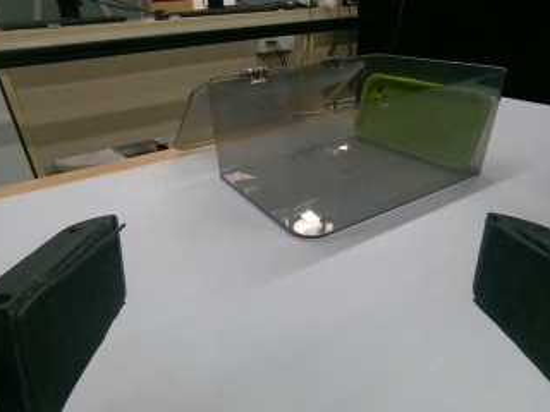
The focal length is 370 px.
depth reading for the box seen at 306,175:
26 centimeters
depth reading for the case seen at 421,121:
29 centimeters
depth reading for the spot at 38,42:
110 centimeters
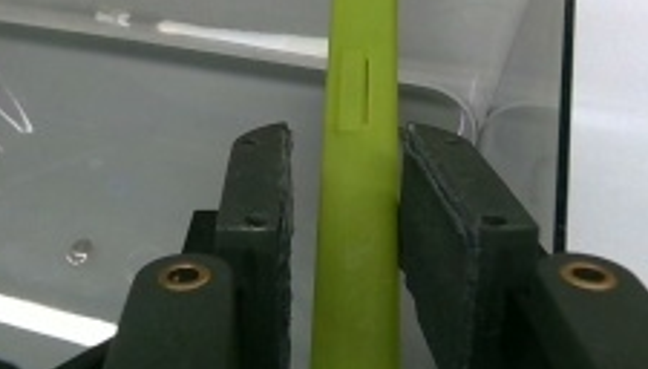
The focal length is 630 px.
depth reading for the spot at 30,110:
22 centimeters
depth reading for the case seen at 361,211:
11 centimeters
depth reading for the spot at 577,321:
6 centimeters
